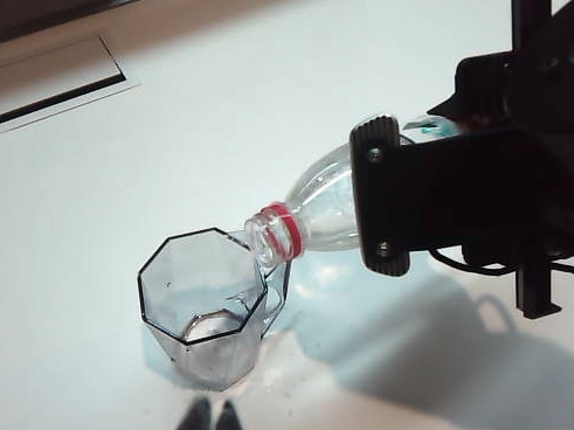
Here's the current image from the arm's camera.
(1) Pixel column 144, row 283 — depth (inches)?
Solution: 12.9in
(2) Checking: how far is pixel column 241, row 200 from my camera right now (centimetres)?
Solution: 49.2cm
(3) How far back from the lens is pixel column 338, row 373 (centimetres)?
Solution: 39.9cm
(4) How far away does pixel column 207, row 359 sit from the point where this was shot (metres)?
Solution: 0.331m
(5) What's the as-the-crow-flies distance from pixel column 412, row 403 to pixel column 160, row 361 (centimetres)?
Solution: 18.7cm
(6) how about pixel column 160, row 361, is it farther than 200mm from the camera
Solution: yes
